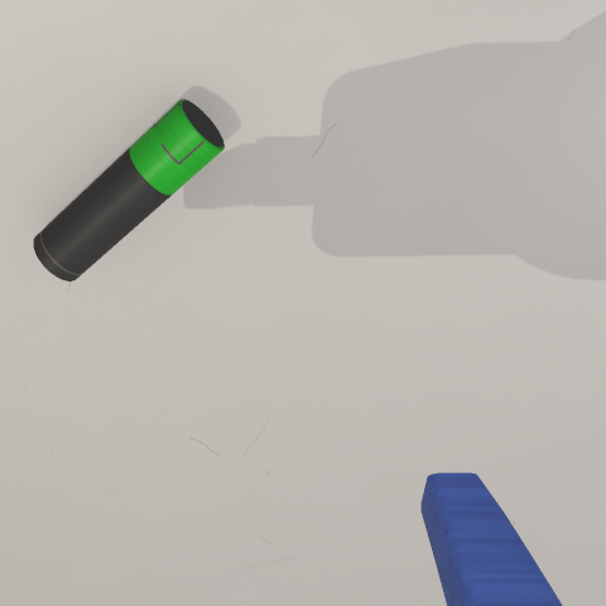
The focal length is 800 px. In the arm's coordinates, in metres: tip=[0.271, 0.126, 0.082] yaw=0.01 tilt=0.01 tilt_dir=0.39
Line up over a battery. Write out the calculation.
Battery: pixel (129, 191)
Where the gripper would land: (203, 210)
Gap right in the image ≈ -0.016 m
Gap up in the image ≈ 0.013 m
Image right, in the arm's axes = (cos(yaw), sin(yaw)) = (cos(0.01), sin(0.01)) = (1.000, 0.010)
Image up, in the arm's axes = (-sin(yaw), cos(yaw)) = (-0.010, 1.000)
Move = gap right × image right + gap up × image up = -0.016 × (1.000, 0.010) + 0.013 × (-0.010, 1.000) = (-0.016, 0.013) m
New position = tip + move = (0.271, 0.126) + (-0.016, 0.013) = (0.255, 0.139) m
Length of the move = √((-0.016)² + 0.013²) = 0.021 m
Lined up before the move (within 0.02 m)? 0.021 ≥ 0.02, so no
